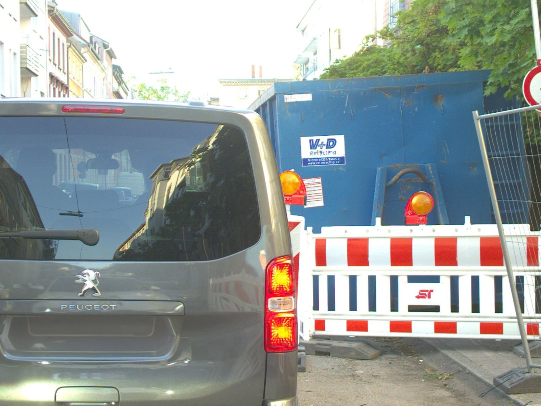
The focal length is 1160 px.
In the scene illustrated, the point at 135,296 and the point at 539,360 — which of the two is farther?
the point at 539,360

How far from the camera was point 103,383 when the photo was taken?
4.71 metres

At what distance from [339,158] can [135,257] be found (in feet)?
23.5

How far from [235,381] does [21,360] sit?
88 cm

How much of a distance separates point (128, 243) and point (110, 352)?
0.44 metres

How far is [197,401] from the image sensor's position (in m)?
4.73

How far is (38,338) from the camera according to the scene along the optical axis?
469 centimetres

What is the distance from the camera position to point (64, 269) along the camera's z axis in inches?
185

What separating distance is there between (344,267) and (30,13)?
4110cm

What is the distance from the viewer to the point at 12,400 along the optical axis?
4659 mm

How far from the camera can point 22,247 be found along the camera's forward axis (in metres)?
4.67

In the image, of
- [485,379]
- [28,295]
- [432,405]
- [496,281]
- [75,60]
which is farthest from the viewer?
[75,60]

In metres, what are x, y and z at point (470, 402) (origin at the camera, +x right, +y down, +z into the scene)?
(1.46, 1.45, 8.48)

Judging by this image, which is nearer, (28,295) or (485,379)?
(28,295)

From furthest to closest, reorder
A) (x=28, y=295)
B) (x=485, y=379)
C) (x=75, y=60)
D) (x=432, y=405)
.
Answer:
(x=75, y=60), (x=485, y=379), (x=432, y=405), (x=28, y=295)

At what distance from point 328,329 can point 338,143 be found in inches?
87.4

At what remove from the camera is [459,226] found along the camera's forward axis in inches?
464

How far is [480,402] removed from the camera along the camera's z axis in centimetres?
838

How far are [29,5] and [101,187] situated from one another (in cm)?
4613

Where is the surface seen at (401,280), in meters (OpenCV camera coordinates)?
(1.35, 0.80, 12.00)

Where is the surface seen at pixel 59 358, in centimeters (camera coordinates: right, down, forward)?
(-85, 62, 463)

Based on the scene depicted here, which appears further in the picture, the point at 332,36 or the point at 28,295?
the point at 332,36

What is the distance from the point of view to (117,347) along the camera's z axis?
4680 millimetres
